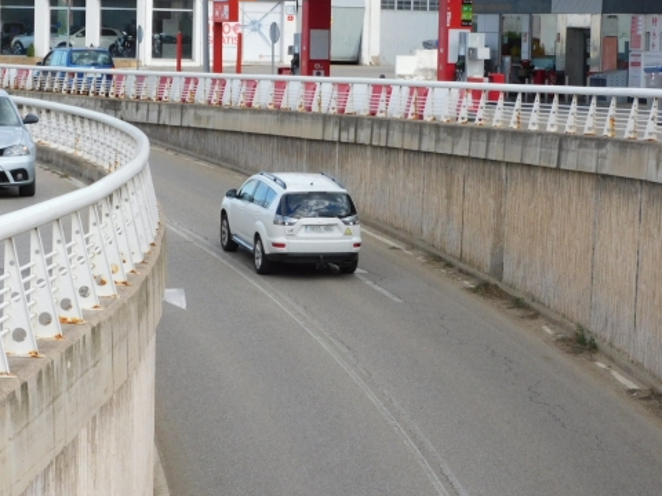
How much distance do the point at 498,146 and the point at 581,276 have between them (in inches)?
142

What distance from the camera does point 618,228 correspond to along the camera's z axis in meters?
23.2

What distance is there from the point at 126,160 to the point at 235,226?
643cm

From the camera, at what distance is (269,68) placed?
69392 mm

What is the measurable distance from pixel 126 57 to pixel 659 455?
182 feet

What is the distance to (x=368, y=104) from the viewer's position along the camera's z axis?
32.6m

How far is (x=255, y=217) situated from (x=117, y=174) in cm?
1475

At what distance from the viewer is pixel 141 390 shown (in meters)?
11.2

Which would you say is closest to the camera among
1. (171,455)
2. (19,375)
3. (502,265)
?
(19,375)

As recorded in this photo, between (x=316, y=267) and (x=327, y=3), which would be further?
(x=327, y=3)

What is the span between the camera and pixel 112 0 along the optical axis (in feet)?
234

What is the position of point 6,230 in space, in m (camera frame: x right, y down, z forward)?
(-1.51, -0.08, 7.06)

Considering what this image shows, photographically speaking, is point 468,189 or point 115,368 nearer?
point 115,368

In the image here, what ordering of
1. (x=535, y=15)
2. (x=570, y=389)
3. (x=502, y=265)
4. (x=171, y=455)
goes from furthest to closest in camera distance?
(x=535, y=15) > (x=502, y=265) > (x=570, y=389) > (x=171, y=455)

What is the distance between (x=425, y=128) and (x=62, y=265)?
70.6 ft

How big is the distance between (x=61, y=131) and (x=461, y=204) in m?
7.72

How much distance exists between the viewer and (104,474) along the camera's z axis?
919 centimetres

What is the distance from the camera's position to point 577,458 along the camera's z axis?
62.8 feet

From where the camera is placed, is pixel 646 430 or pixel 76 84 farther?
pixel 76 84

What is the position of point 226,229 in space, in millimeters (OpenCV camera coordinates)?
(-1914, -342, 27971)

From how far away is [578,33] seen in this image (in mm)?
40337

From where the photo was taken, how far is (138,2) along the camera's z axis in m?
71.1

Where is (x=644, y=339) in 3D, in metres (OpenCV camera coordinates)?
(4.54, 1.33, 22.26)
